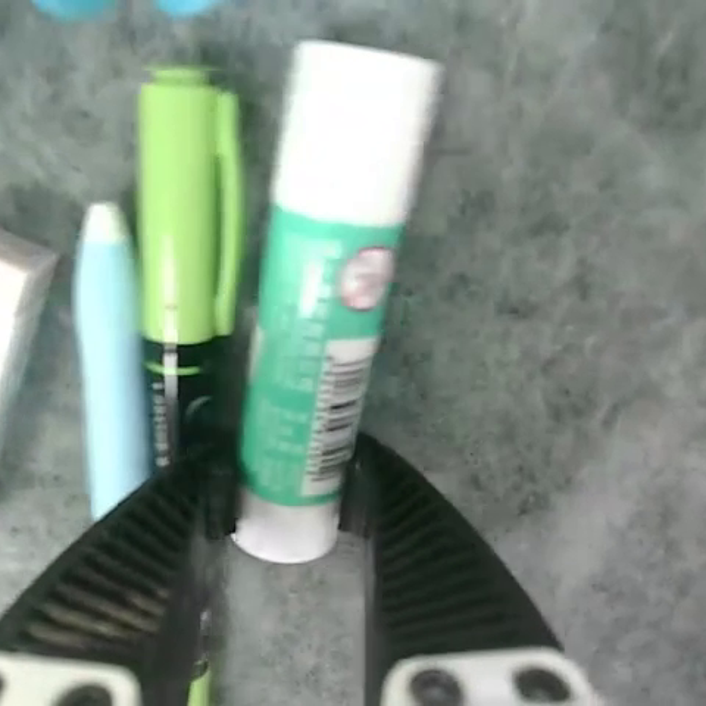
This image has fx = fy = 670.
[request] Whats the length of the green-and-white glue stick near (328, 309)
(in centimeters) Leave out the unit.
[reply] 8.5
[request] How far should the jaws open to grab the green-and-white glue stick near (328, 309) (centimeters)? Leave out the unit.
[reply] 2.1
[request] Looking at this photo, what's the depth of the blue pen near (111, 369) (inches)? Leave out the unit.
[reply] 4.4
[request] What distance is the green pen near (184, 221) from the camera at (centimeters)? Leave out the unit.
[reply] 10.2
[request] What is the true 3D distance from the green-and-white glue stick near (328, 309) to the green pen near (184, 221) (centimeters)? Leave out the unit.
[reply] 2.6
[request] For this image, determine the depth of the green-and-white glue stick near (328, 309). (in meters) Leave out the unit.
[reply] 0.102
